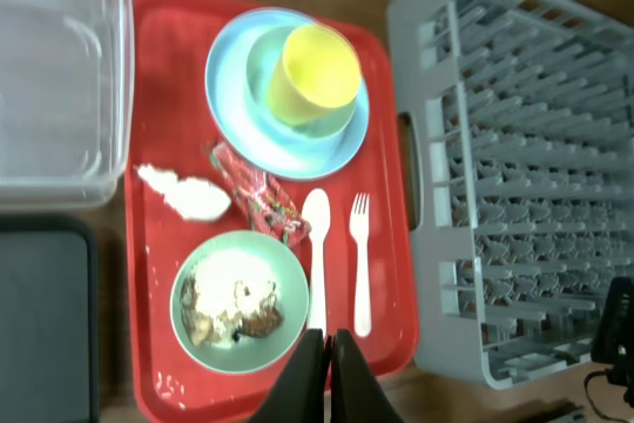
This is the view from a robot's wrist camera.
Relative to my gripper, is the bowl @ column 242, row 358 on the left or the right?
left
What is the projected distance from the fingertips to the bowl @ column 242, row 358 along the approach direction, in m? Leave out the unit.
0.18
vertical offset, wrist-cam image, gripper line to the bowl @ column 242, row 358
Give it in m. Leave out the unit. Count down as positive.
0.20
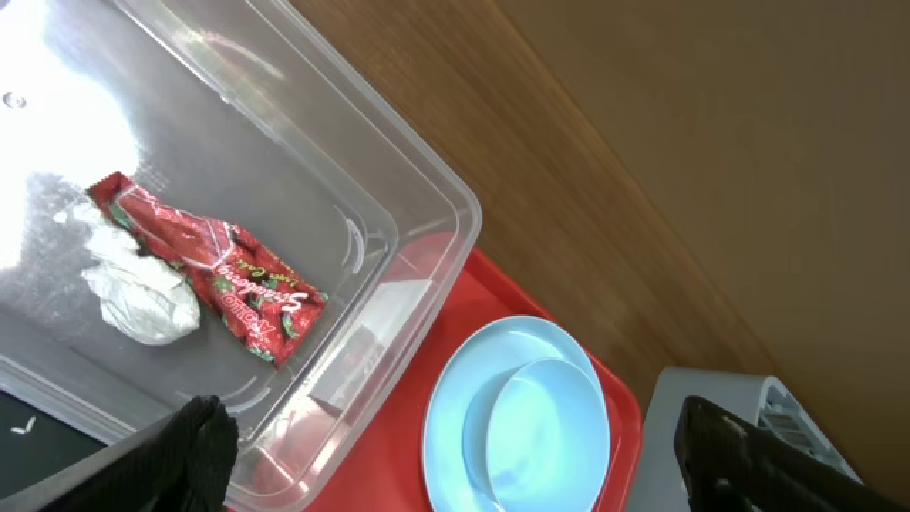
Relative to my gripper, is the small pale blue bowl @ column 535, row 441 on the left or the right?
right
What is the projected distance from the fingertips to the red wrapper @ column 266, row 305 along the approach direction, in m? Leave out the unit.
0.16
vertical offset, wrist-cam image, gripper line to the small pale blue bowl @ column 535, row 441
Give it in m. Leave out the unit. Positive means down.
0.23
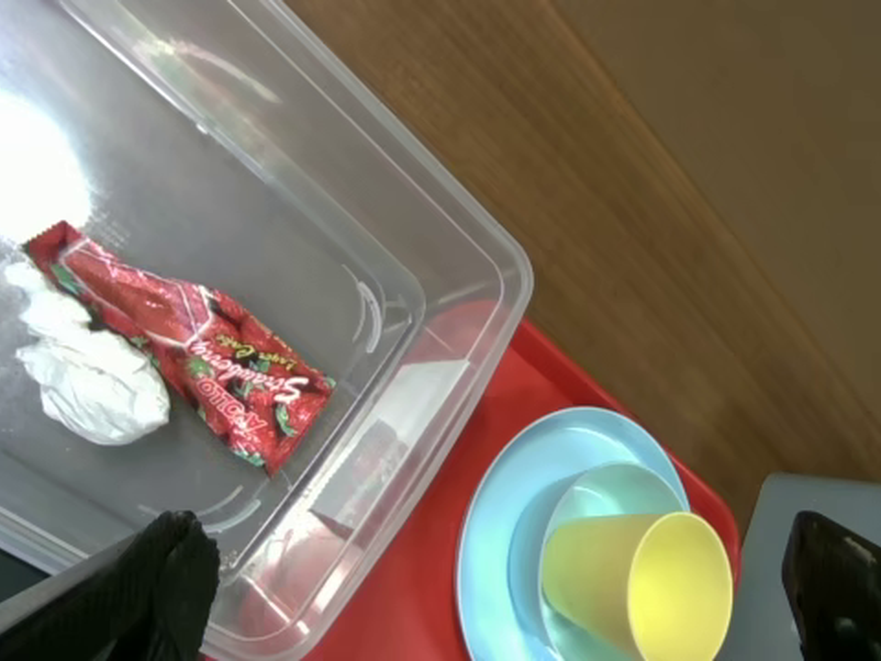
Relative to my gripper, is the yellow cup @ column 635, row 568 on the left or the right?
right
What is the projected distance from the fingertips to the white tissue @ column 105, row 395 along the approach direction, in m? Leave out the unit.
0.12
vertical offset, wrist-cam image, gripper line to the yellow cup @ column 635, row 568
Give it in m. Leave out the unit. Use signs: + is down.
0.15
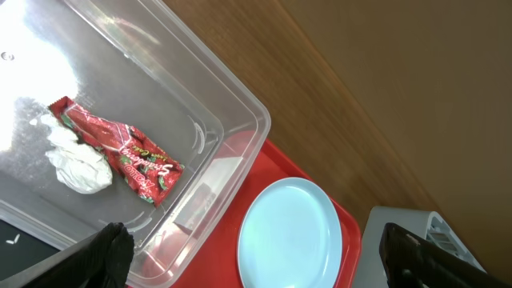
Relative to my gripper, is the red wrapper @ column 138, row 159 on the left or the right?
left
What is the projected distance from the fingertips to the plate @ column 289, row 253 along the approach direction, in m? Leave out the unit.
0.19
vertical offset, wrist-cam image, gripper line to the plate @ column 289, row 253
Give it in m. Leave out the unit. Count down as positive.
0.23
